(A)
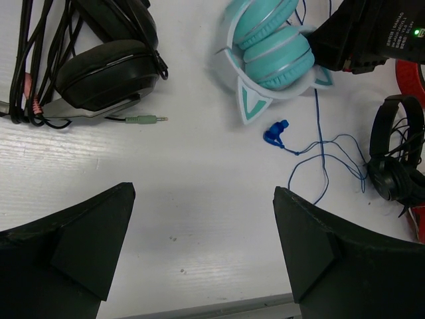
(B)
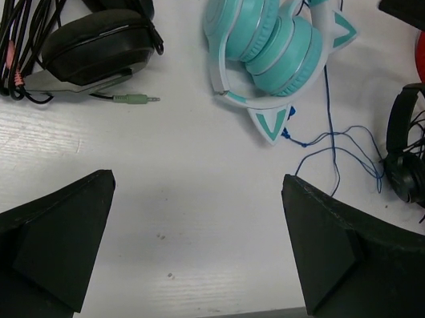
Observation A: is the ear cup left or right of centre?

Right.

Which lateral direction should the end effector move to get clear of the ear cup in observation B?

Right.

